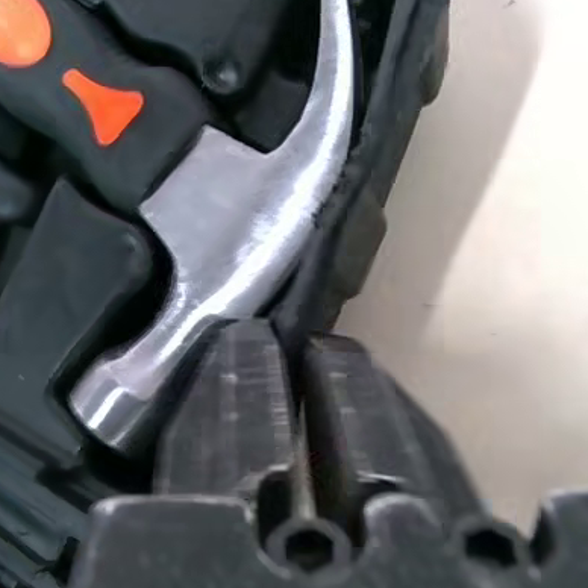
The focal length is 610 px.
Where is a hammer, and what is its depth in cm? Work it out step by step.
Location: (250, 223)
Edges: (77, 418), (354, 57)
Size in pixels = sqrt((354 - 77)^2 + (418 - 57)^2) = 455 px
Physical size ≈ 8.1 cm
Depth = focal length * physical size / size in pixels = 610 * 8.1 / 455 = 10.9 cm
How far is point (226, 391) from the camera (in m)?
0.067
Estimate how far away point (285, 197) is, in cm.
9.9
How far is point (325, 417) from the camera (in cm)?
6.5
